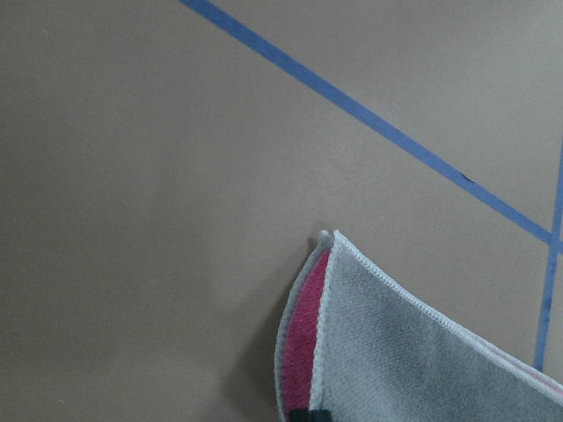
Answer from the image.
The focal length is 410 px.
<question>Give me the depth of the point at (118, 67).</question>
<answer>19.3 cm</answer>
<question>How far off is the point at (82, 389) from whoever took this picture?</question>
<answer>16.8 cm</answer>
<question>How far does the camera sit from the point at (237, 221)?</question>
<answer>20.7 cm</answer>
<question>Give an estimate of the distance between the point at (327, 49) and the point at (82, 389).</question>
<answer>21.9 cm</answer>
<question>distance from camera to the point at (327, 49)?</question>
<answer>24.8 cm</answer>
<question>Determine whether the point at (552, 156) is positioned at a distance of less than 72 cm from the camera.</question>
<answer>yes</answer>
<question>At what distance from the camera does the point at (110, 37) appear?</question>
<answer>19.4 cm</answer>
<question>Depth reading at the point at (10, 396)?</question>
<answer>15.8 cm</answer>
